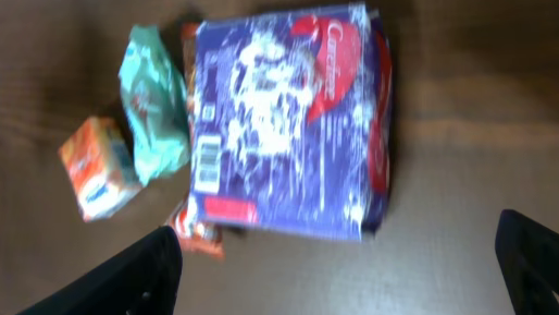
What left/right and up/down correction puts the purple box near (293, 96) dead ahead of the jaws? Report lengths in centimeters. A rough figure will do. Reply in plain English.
Getting the TCP in line with the purple box near (293, 96) takes 2 centimeters left and 1 centimeter up.
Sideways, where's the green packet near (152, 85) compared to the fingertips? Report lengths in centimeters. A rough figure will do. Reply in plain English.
The lateral move that lines the hand up with the green packet near (152, 85) is 13 centimeters left.
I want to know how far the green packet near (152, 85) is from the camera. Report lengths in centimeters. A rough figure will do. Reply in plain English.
The green packet near (152, 85) lies at roughly 27 centimeters from the camera.
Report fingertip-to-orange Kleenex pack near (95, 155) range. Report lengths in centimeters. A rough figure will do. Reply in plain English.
The orange Kleenex pack near (95, 155) lies roughly 27 centimeters from the fingertips.
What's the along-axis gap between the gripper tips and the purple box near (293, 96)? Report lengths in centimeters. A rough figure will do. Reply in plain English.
Looking down the gripper's axis, the fingertips are behind the purple box near (293, 96) by 10 centimeters.
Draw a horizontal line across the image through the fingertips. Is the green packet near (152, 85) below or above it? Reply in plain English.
In the image, the green packet near (152, 85) is above the fingertips.
